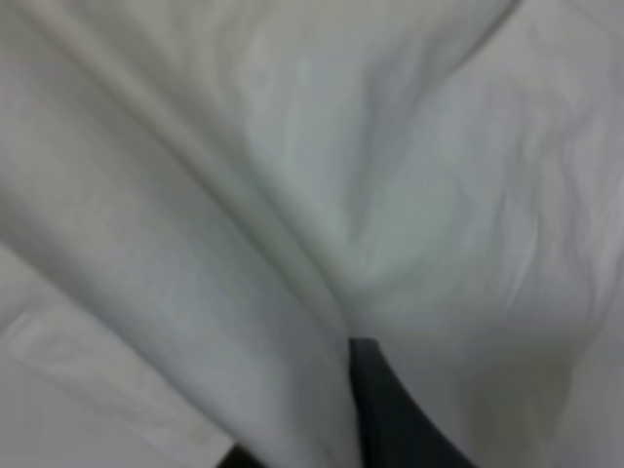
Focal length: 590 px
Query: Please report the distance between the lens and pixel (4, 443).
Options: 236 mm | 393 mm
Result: 236 mm
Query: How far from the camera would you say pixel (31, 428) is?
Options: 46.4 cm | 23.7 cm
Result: 23.7 cm
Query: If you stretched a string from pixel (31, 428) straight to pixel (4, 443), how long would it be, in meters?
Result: 0.012 m
